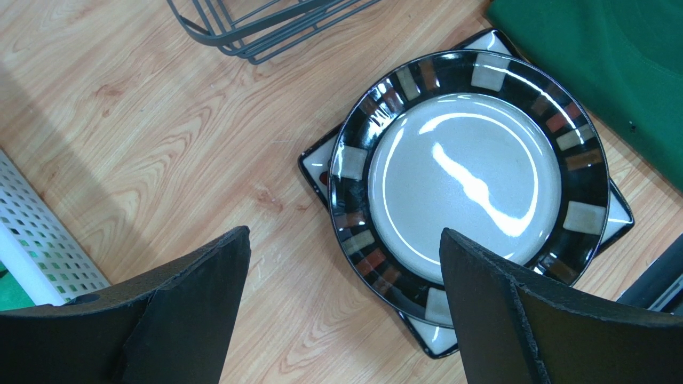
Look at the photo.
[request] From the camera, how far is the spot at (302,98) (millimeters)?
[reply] Looks like 316 mm.
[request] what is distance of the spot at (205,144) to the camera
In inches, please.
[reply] About 12.5 in from the camera.
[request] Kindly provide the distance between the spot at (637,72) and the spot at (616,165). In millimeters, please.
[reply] Close to 79 mm.
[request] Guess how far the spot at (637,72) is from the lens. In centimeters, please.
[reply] 28.1 cm or so.
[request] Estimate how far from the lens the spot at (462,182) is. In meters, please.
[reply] It's roughly 0.294 m from the lens.
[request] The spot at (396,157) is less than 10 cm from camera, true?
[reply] no
